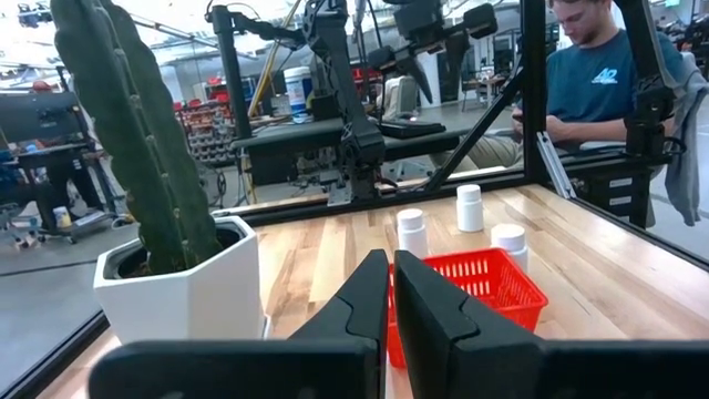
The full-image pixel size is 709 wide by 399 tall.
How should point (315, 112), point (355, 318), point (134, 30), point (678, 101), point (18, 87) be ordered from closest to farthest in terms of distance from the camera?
point (355, 318) → point (134, 30) → point (678, 101) → point (315, 112) → point (18, 87)

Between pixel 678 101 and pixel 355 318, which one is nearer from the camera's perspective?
pixel 355 318

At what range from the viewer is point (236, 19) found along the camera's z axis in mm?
956

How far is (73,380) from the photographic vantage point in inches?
15.63

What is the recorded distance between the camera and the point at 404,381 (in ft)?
1.060

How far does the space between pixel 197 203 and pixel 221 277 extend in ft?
0.243

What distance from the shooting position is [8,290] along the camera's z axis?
8.076ft

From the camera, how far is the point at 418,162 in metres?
1.195

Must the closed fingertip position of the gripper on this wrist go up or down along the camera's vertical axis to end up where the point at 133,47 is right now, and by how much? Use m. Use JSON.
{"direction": "up", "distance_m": 0.144}

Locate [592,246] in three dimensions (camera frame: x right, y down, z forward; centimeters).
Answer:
(32.8, 6.0, 49.8)

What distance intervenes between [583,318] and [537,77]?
533 mm

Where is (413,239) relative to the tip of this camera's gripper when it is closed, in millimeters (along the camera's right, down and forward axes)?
(70, 33, 404)

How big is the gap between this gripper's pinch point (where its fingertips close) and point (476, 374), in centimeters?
6.1

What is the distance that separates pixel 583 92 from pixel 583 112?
0.198 ft

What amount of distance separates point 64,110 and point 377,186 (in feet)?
12.428

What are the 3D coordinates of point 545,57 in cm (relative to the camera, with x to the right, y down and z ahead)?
(37.2, -29.0, 70.6)

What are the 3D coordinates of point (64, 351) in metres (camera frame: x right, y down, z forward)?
(-0.354, 0.179, 0.429)

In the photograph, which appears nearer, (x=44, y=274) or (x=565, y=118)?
(x=565, y=118)

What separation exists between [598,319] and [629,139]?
0.629m

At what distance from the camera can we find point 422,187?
79.7 centimetres

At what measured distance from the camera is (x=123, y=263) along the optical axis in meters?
0.337

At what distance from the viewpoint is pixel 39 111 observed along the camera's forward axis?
314.9 centimetres

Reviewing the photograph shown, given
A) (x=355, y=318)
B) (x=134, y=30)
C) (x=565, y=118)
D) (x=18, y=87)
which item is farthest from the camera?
(x=18, y=87)

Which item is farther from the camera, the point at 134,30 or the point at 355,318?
the point at 134,30

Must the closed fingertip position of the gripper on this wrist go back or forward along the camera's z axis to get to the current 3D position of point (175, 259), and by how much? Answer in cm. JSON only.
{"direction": "forward", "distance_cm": 21.1}

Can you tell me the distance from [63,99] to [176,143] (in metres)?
4.002

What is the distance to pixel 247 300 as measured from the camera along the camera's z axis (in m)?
0.341
